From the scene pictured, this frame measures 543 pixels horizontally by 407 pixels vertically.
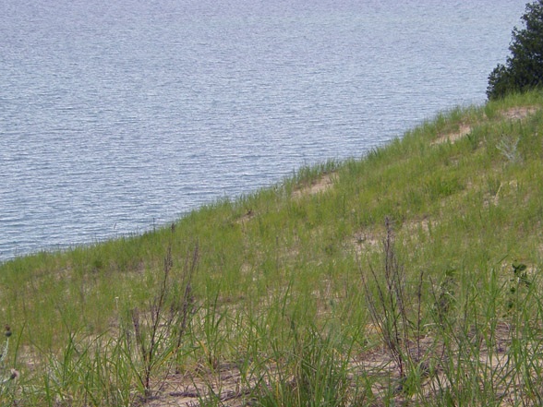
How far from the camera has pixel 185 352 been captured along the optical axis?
185 inches

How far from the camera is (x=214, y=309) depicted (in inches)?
198

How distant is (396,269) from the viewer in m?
4.25

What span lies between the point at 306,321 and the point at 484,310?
120 cm

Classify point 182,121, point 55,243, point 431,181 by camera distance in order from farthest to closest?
point 182,121 → point 55,243 → point 431,181

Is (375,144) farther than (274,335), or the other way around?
(375,144)

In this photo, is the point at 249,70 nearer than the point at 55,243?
No

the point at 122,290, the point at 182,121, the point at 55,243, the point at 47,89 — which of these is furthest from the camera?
the point at 47,89

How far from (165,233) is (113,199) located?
758 centimetres

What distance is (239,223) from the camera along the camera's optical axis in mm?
14132

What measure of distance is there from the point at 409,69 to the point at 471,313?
40.5m

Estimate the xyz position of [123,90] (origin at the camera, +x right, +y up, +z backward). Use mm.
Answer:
(-7213, 5499, -37402)

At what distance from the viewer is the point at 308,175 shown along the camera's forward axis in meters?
17.9

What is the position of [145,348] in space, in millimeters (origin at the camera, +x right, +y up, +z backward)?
(-769, -888, -4678)

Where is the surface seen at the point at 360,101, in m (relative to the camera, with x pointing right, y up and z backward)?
(4.13, 4.75, -34.92)

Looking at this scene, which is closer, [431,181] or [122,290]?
[122,290]

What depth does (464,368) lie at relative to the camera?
3632mm

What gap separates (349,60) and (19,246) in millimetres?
32810

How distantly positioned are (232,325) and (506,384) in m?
2.13

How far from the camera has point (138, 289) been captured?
901cm

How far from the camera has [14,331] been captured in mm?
7465

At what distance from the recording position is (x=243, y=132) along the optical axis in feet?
95.5

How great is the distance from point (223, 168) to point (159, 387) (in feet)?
65.9
